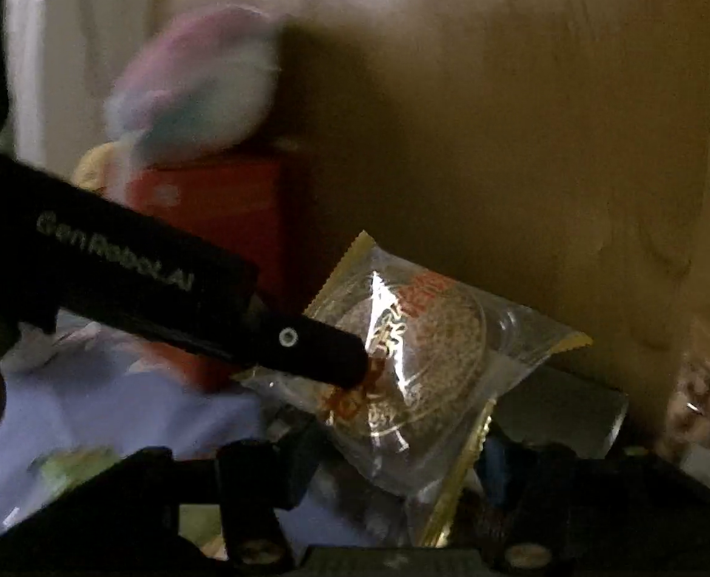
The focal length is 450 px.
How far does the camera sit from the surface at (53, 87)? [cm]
56 cm
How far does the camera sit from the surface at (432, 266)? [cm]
32 cm
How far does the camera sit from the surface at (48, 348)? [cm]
42 cm
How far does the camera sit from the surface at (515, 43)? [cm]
23 cm
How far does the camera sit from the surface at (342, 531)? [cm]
23 cm
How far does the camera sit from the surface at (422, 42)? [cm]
27 cm
